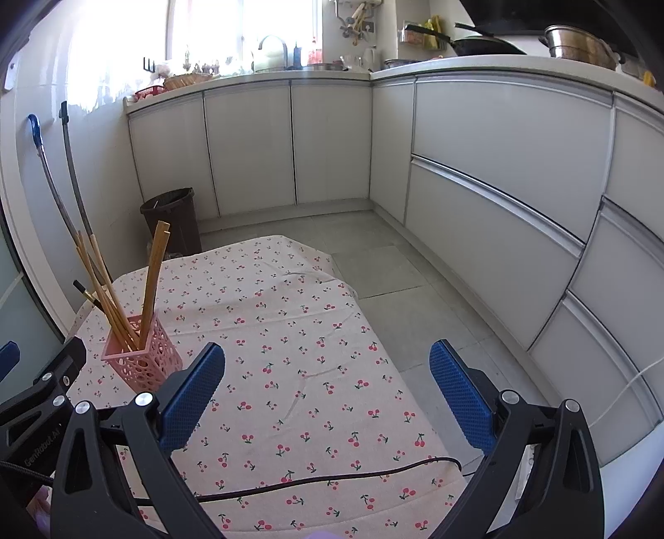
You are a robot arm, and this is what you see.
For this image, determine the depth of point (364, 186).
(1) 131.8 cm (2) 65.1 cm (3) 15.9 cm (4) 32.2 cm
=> 1
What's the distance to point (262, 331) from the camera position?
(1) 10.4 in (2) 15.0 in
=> 2
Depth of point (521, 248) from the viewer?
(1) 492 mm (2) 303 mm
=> 1
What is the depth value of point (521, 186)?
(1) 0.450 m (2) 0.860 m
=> 1
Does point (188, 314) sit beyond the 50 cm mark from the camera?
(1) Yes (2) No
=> 2
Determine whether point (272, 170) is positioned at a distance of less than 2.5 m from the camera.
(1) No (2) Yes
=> 2
